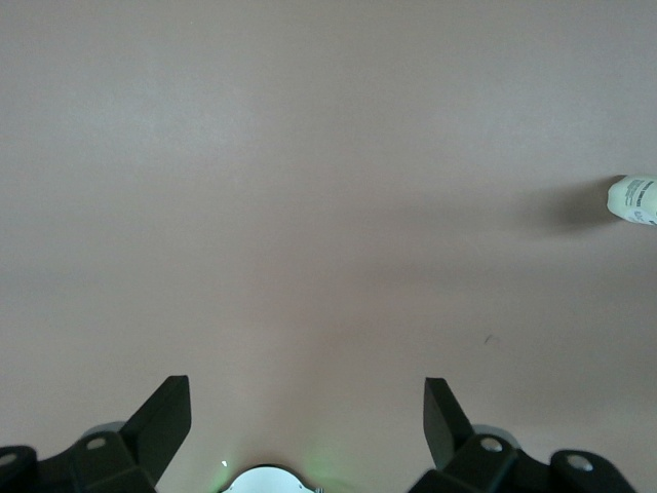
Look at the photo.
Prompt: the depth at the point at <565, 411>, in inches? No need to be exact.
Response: It's roughly 29 inches from the lens.

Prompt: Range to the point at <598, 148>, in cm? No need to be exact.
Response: I'd say 63 centimetres.

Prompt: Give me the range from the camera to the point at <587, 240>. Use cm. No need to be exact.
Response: I'd estimate 66 centimetres.

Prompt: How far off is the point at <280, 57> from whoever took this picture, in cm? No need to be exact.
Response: Approximately 57 centimetres.

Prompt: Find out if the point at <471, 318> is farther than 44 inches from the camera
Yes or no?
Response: no

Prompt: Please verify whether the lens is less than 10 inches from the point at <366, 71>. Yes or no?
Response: no

